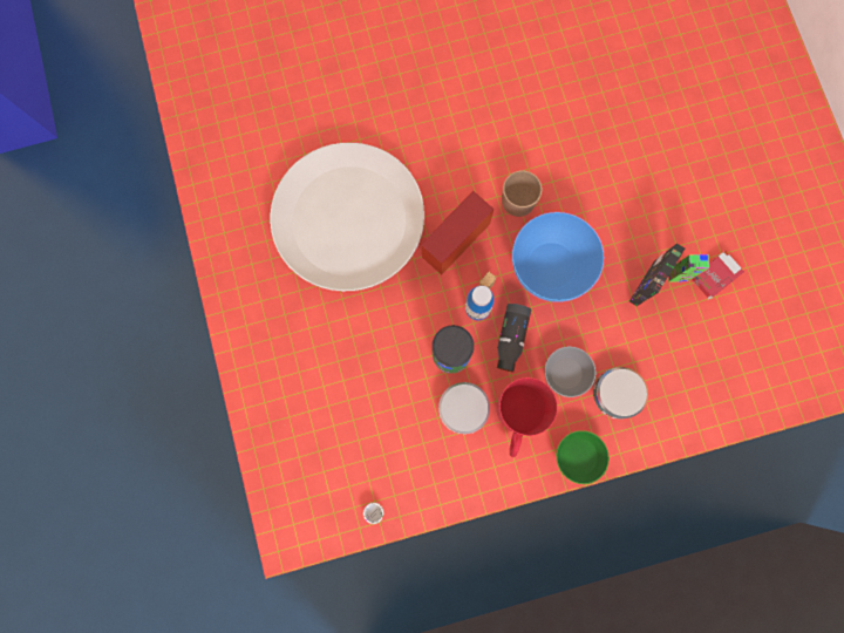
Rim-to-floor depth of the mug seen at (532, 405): 3.8 inches
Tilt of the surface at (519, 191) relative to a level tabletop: 0 deg
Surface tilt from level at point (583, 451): 0 deg
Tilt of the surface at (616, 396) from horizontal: 0 deg
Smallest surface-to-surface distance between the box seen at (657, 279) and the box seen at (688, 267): 0.5 inches
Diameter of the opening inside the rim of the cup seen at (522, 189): 2.4 inches
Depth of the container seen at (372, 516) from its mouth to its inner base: 0.8 inches
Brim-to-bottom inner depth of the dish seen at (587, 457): 1.3 inches
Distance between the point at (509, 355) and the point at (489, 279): 5.2 inches
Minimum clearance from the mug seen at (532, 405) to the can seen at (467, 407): 0.5 inches
